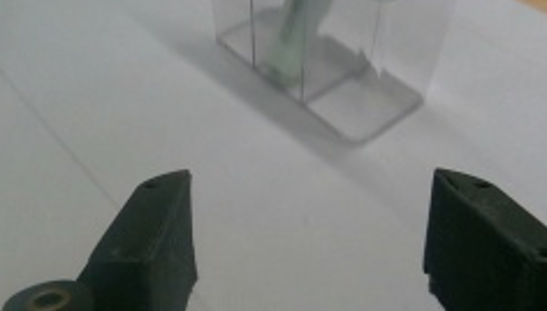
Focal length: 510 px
Question: closer to camera: the spot at pixel (82,35) or the spot at pixel (281,161)? Use a full sentence.
Answer: Measured from the camera, the closer of the spot at pixel (82,35) and the spot at pixel (281,161) is the spot at pixel (281,161).

Question: Now find how far the spot at pixel (504,242) is from the spot at pixel (290,177). Use a full sentence.
Answer: From the spot at pixel (290,177) to the spot at pixel (504,242) it is 17.7 centimetres.

Question: What depth would a depth sensor at the camera report for the holder at (362,31)? Use a full sentence.
Answer: The holder at (362,31) appears at a camera distance of 21.5 centimetres.

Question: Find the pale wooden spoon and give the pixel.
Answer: No pale wooden spoon in view, so I can't say.

